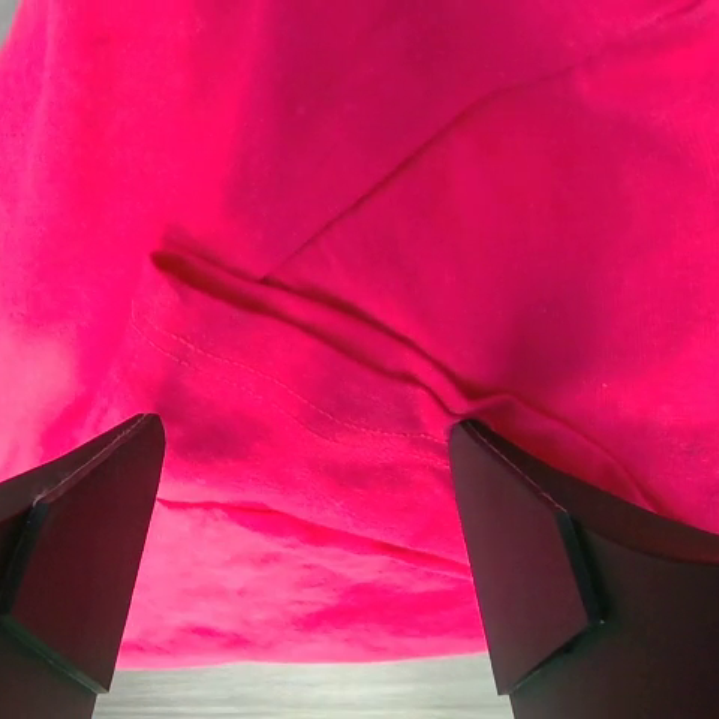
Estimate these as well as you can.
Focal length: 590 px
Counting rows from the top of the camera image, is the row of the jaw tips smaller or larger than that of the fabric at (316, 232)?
larger
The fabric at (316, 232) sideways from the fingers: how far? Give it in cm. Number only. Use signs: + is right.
+0.3
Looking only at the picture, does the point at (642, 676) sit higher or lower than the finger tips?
lower
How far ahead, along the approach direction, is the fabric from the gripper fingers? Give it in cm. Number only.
2.8
